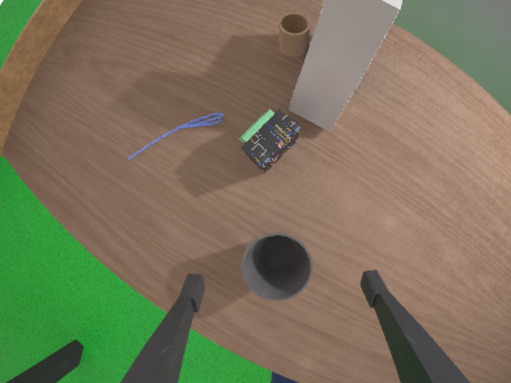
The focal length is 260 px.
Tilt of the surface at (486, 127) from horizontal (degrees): 0
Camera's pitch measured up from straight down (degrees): 6
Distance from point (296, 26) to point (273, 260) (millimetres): 382
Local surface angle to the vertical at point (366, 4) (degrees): 25
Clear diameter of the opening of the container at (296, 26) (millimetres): 40
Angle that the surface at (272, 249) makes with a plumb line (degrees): 90
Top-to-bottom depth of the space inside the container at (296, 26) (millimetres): 63
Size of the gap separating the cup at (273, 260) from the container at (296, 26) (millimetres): 282
